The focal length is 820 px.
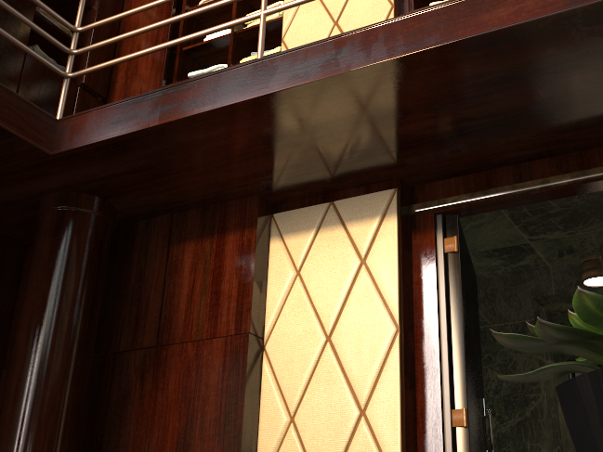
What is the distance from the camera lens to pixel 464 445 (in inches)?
117

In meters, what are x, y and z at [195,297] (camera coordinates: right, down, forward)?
(-0.44, 0.30, 3.52)

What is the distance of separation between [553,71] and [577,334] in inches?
89.1

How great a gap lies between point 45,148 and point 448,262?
5.39ft

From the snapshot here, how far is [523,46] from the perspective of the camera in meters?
2.51

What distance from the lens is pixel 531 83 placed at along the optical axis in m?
2.69

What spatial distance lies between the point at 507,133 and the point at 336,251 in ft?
2.76

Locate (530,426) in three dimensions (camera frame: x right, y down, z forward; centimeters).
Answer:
(119, 104, 428)

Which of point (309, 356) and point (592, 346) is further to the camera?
point (309, 356)

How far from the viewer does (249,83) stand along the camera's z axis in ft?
9.51

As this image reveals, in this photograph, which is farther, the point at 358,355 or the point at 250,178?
the point at 250,178

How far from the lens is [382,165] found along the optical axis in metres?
3.28

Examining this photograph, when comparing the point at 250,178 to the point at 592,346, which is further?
the point at 250,178

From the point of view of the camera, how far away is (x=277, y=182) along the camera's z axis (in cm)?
345

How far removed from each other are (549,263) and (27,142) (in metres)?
2.75

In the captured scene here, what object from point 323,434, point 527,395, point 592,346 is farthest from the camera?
point 527,395

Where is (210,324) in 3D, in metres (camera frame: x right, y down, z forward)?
(-0.37, 0.40, 3.43)

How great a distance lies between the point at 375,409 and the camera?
3.02 m

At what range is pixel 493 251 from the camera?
14.2 feet

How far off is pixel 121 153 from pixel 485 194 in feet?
4.72

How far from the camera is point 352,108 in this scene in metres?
2.89

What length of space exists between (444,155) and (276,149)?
0.66m

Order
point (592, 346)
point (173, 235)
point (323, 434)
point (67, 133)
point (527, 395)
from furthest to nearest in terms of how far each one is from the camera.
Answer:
point (527, 395) → point (173, 235) → point (67, 133) → point (323, 434) → point (592, 346)
